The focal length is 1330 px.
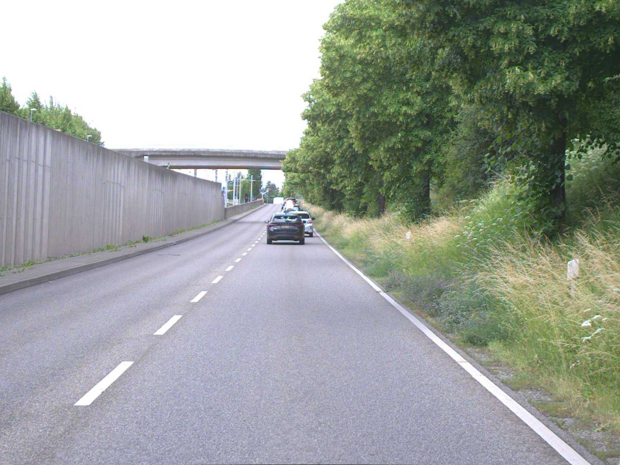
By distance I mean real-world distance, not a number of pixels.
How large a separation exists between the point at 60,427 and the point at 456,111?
30776 mm

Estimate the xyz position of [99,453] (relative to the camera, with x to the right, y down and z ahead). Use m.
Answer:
(-1.34, 1.40, 8.46)

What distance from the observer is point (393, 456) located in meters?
8.47

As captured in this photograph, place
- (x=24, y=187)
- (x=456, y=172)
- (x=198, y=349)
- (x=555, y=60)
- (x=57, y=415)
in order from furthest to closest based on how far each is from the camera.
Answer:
(x=456, y=172) > (x=24, y=187) > (x=555, y=60) > (x=198, y=349) > (x=57, y=415)

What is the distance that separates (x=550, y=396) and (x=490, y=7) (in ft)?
27.9

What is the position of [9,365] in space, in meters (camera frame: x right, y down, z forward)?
(-2.93, 1.30, 12.96)

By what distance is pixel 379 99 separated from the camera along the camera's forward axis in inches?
1567

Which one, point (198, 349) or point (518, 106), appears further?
point (518, 106)

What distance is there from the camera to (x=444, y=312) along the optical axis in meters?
19.8

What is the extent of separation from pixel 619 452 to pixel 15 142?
2092cm

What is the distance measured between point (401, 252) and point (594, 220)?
35.0 ft

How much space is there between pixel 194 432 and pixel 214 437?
23 centimetres

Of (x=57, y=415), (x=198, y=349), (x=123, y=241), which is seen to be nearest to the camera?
(x=57, y=415)

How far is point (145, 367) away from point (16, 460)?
490 centimetres

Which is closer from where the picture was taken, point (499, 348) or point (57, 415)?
point (57, 415)

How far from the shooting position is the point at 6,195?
27079 mm

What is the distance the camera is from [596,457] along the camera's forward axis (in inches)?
341

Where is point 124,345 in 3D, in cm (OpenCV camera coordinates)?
(-212, 128, 1518)

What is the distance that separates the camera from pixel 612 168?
25671 millimetres

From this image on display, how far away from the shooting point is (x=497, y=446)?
29.3 ft

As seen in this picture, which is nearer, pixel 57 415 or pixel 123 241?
pixel 57 415

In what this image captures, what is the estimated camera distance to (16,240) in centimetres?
2822

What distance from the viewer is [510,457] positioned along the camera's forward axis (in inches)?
336
